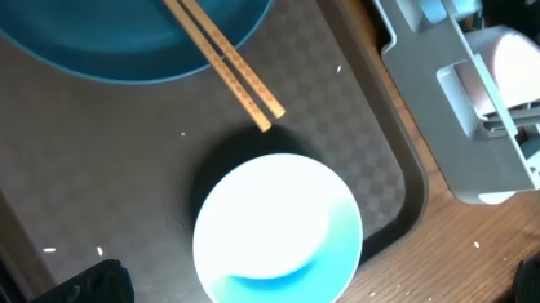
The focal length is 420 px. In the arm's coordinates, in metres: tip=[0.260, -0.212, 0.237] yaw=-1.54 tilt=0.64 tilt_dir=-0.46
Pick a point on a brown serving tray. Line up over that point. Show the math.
Brown serving tray: pixel (78, 152)
Where the gripper would land: (218, 207)
Error right in the image ≈ -0.097 m
Error up in the image ≈ 0.038 m
Image right, in the arm's axes = (cos(yaw), sin(yaw)) = (cos(-1.54), sin(-1.54)) = (0.031, -1.000)
Image up, in the arm's axes = (-sin(yaw), cos(yaw)) = (1.000, 0.031)
Move = error right × image right + error up × image up = -0.097 × (0.031, -1.000) + 0.038 × (1.000, 0.031) = (0.035, 0.098) m
New position = tip + move = (0.260, -0.212) + (0.035, 0.098) = (0.295, -0.114) m
Distance to move = √(0.035² + 0.098²) = 0.104 m
Lined up before the move (within 0.02 m)? 0.104 ≥ 0.02, so no
